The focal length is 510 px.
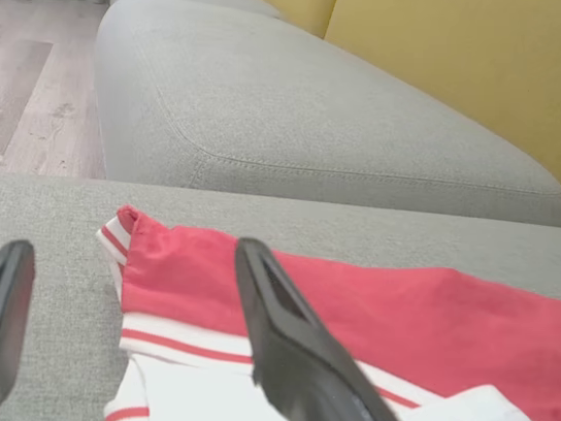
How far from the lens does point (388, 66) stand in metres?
1.292

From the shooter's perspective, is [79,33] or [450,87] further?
[79,33]

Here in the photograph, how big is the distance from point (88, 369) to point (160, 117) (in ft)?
1.643

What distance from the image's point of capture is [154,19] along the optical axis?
1.059 m

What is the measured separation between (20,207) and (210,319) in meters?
0.155

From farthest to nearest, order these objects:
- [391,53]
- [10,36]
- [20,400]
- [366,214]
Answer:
[10,36] > [391,53] > [366,214] > [20,400]

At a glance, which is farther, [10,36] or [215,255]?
[10,36]

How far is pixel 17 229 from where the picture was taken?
25.3 centimetres

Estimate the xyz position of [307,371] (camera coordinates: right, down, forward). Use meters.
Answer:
(0.004, 0.024, 0.080)

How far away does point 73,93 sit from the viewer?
1.556 m

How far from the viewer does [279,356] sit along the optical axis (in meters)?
0.085

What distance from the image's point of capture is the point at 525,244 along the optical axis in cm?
44.0

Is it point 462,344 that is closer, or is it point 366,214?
point 462,344

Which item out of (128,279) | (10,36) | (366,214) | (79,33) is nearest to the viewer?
(128,279)

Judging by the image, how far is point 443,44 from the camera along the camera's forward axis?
1.125m

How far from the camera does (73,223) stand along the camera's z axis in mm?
275

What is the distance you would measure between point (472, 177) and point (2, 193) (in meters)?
0.562

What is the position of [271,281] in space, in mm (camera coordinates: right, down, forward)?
(-2, 13, 96)

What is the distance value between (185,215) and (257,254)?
23.0 cm

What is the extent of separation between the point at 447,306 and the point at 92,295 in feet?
0.533

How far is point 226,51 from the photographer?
2.809 ft

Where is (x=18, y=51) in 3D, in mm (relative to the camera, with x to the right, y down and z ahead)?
(-1021, -646, 1818)

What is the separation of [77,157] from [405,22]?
2.680 feet
